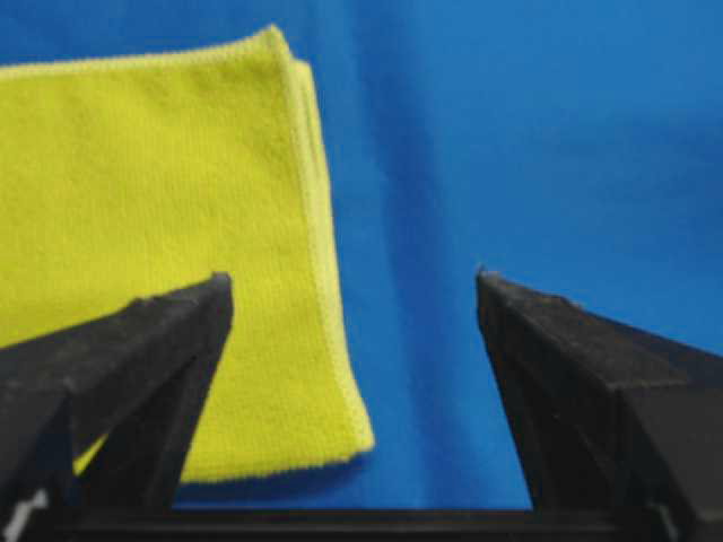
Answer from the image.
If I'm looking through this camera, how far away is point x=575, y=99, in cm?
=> 21.4 centimetres
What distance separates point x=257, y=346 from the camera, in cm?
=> 18.7 centimetres
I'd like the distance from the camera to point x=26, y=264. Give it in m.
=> 0.195 metres
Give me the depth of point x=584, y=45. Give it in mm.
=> 219 millimetres
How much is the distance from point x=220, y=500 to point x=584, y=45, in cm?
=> 16.9 centimetres
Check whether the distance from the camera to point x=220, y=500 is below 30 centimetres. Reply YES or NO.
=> YES
